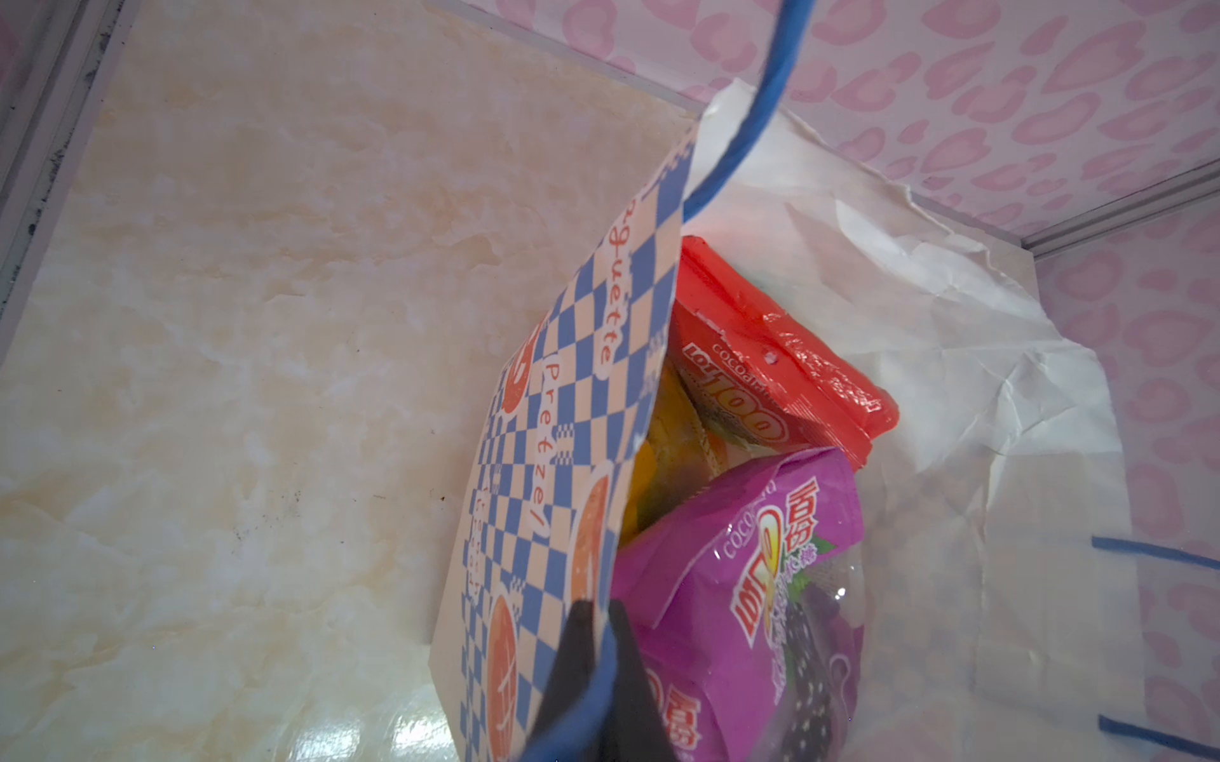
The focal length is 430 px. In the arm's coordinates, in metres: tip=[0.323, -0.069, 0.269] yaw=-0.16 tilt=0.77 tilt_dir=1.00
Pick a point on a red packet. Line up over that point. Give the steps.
Red packet: pixel (772, 350)
Going straight down, the gripper lands at: (471, 527)
Gap right in the image ≈ 0.107 m
Gap up in the image ≈ 0.084 m
Image right, in the arm's axes = (cos(yaw), sin(yaw)) = (cos(-0.16), sin(-0.16)) = (0.987, -0.159)
Image up, in the arm's axes = (-sin(yaw), cos(yaw)) = (0.159, 0.987)
Move = gap right × image right + gap up × image up = 0.107 × (0.987, -0.159) + 0.084 × (0.159, 0.987) = (0.119, 0.066) m
New position = tip + move = (0.323, -0.069) + (0.119, 0.066) = (0.442, -0.003) m
Distance to move = √(0.119² + 0.066²) = 0.136 m
Already lined up (within 0.02 m)? 0.136 ≥ 0.02, so no
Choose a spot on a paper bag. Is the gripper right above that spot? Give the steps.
Paper bag: pixel (548, 429)
Going straight down, the gripper lands at: (471, 527)
Gap right in the image ≈ -0.004 m
Gap up in the image ≈ 0.044 m
Image right, in the arm's axes = (cos(yaw), sin(yaw)) = (cos(-0.16), sin(-0.16)) = (0.987, -0.159)
Image up, in the arm's axes = (-sin(yaw), cos(yaw)) = (0.159, 0.987)
Move = gap right × image right + gap up × image up = -0.004 × (0.987, -0.159) + 0.044 × (0.159, 0.987) = (0.003, 0.044) m
New position = tip + move = (0.323, -0.069) + (0.003, 0.044) = (0.326, -0.025) m
Distance to move = √(0.003² + 0.044²) = 0.044 m
Lined up (within 0.02 m)? 0.044 ≥ 0.02, so no
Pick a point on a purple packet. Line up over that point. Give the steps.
Purple packet: pixel (760, 580)
Going straight down, the gripper lands at: (471, 527)
Gap right in the image ≈ 0.070 m
Gap up in the image ≈ -0.001 m
Image right, in the arm's axes = (cos(yaw), sin(yaw)) = (cos(-0.16), sin(-0.16)) = (0.987, -0.159)
Image up, in the arm's axes = (-sin(yaw), cos(yaw)) = (0.159, 0.987)
Move = gap right × image right + gap up × image up = 0.070 × (0.987, -0.159) + (-0.001) × (0.159, 0.987) = (0.069, -0.012) m
New position = tip + move = (0.323, -0.069) + (0.069, -0.012) = (0.392, -0.081) m
Distance to move = √(0.069² + (-0.012)²) = 0.070 m
Already lined up (within 0.02 m)? 0.070 ≥ 0.02, so no
